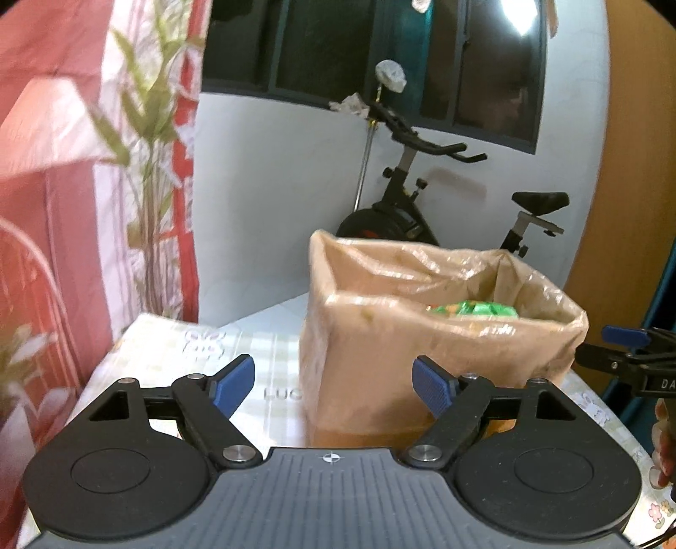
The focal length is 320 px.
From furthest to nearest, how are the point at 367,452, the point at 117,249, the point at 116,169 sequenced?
1. the point at 117,249
2. the point at 116,169
3. the point at 367,452

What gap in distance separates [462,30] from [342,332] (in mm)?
1887

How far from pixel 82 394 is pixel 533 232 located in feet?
5.291

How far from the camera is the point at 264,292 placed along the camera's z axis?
1.494m

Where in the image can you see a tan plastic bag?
(423,351)

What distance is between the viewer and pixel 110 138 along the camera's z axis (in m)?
0.370

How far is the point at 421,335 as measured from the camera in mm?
230

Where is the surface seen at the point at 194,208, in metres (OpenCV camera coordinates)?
(-0.496, -0.277, 1.039)

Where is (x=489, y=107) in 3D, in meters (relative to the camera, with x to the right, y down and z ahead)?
(0.799, -0.909, 1.280)

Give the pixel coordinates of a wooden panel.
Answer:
(625, 211)

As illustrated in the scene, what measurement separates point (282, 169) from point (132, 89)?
0.945 m

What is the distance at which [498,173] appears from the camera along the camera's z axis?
1269 millimetres

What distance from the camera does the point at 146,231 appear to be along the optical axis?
1.826 ft

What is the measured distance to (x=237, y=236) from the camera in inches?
49.14

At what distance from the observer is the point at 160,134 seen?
0.522m

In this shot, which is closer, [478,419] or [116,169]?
[478,419]

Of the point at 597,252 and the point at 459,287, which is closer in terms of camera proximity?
the point at 459,287

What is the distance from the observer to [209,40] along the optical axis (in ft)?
3.032

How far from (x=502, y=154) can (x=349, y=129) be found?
0.792 m

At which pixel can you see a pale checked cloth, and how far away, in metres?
(203, 351), 0.482 metres
